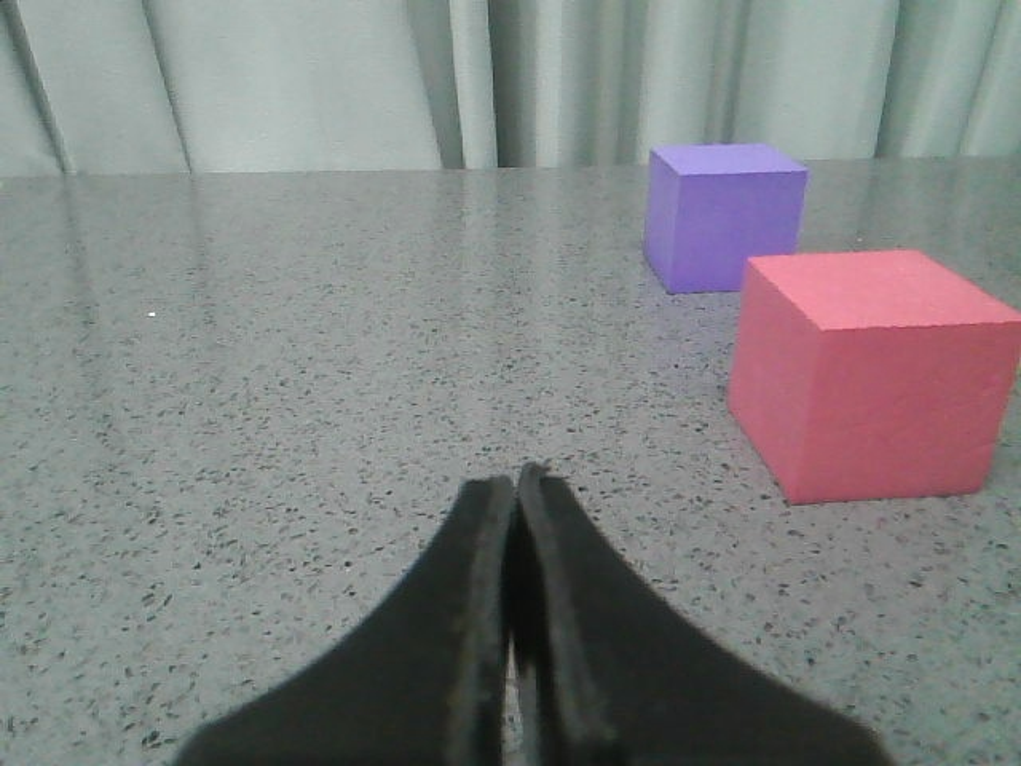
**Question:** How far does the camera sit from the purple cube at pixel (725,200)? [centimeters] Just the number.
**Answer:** 36.7

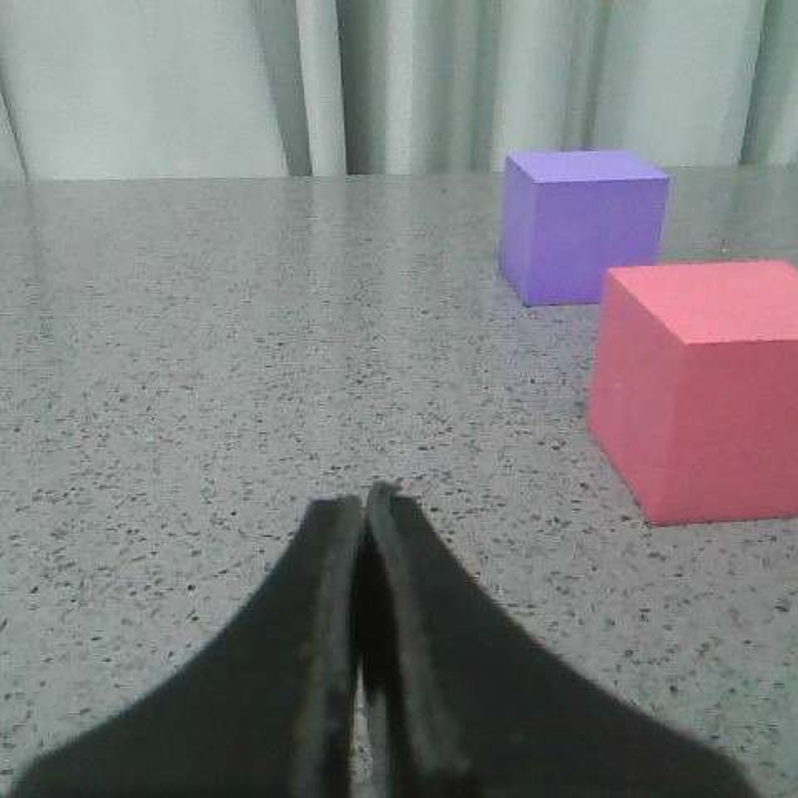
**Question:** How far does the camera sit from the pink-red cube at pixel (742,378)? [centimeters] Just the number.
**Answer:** 22.0

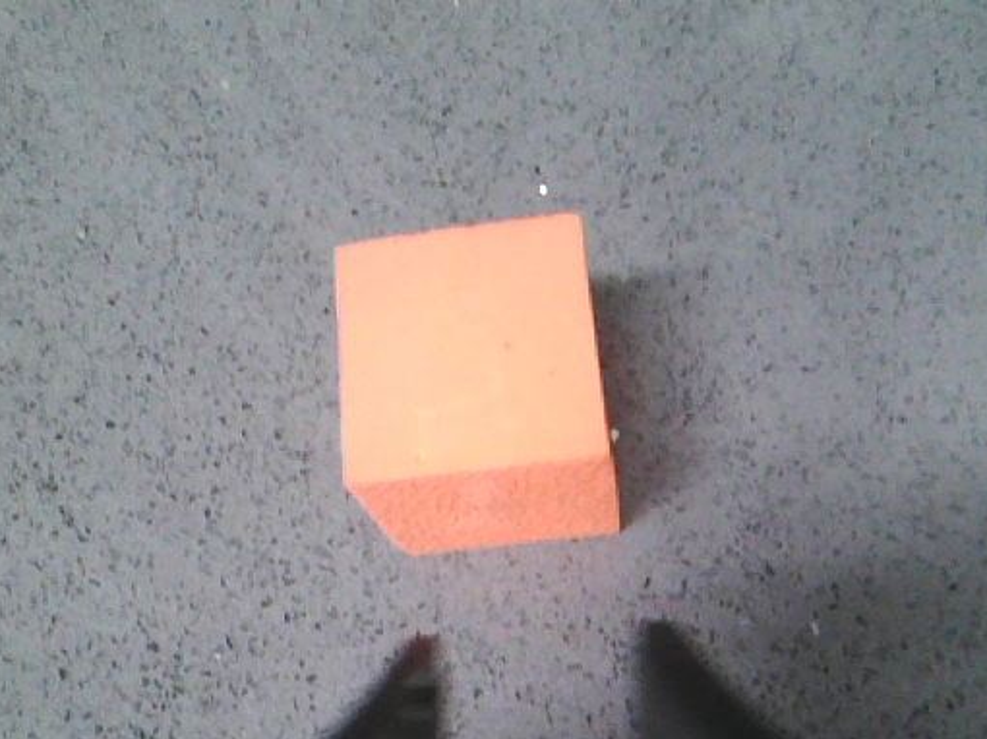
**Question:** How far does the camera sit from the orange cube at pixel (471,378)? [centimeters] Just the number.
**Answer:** 21.2

